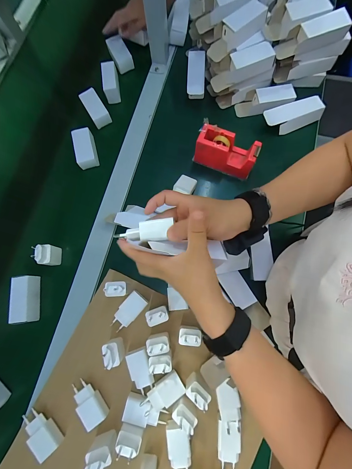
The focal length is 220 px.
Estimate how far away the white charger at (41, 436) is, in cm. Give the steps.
Opposite edges: (23, 415), (51, 454)
True size: about 8.5 cm
Size in pixels = sqrt((51 - 23)^2 + (454 - 415)^2) = 48 px
Distance = focal length * true size / size in pixels = 220 * 8.5 / 48 = 39.0 cm
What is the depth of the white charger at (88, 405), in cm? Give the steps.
Opposite edges: (73, 384), (96, 426)
True size: about 8.8 cm
Size in pixels = sqrt((96 - 73)^2 + (426 - 384)^2) = 48 px
Distance = focal length * true size / size in pixels = 220 * 8.8 / 48 = 40.3 cm
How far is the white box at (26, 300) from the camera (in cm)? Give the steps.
Opposite edges: (24, 275), (24, 323)
True size: about 9.8 cm
Size in pixels = 323 - 275 = 48 px
Distance = focal length * true size / size in pixels = 220 * 9.8 / 48 = 44.9 cm
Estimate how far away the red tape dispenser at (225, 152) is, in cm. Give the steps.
Opposite edges: (196, 139), (255, 162)
True size: about 14.1 cm
Size in pixels = sqrt((255 - 196)^2 + (162 - 139)^2) = 63 px
Distance = focal length * true size / size in pixels = 220 * 14.1 / 63 = 49.2 cm
